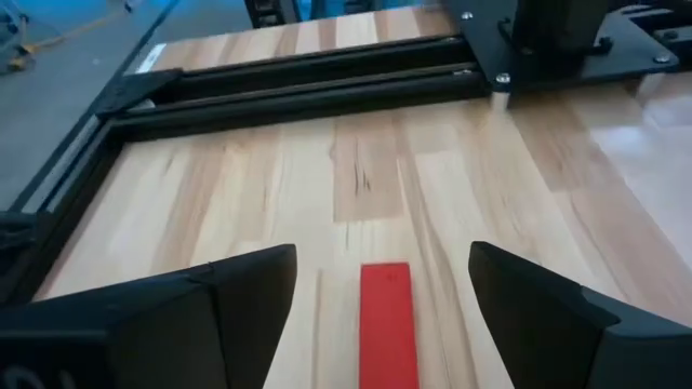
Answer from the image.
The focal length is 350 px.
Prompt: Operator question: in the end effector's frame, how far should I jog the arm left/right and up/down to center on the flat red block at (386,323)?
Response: 0.007m right, 0.051m down

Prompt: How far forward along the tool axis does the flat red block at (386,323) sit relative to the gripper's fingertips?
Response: Around 0.032m

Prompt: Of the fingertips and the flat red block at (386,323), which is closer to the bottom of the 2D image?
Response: The flat red block at (386,323)

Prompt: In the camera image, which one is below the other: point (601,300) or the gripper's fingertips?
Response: Point (601,300)

